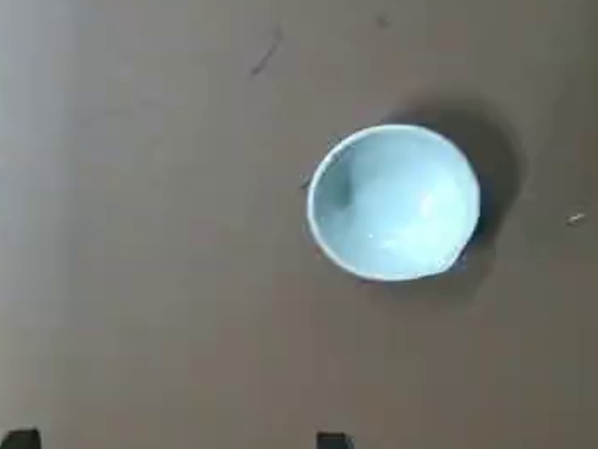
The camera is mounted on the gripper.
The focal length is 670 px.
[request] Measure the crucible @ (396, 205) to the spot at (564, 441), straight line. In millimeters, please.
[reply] 147 millimeters
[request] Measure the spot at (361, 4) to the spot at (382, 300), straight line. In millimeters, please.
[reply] 132 millimeters
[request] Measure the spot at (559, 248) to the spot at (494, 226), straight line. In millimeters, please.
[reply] 28 millimeters
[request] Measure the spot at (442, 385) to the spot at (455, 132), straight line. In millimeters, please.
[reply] 124 millimeters
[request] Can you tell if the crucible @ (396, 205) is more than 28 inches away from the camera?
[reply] No
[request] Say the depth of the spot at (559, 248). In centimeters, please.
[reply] 29.9 centimeters
